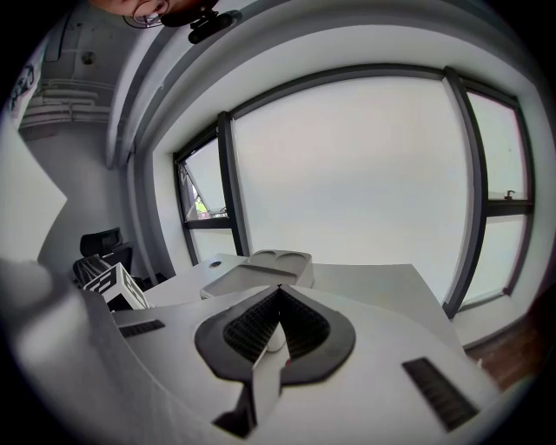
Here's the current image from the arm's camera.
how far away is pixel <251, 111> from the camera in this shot ~0.804 m
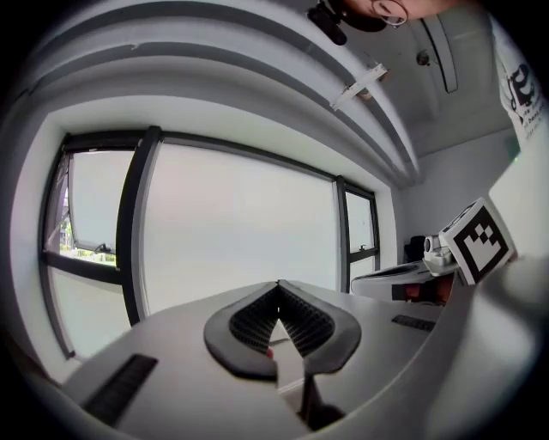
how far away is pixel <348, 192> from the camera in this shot ~1.367 m
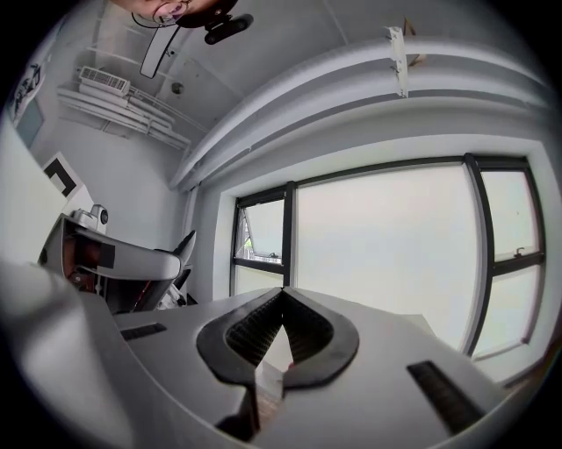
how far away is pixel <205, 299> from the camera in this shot ~1.524 m
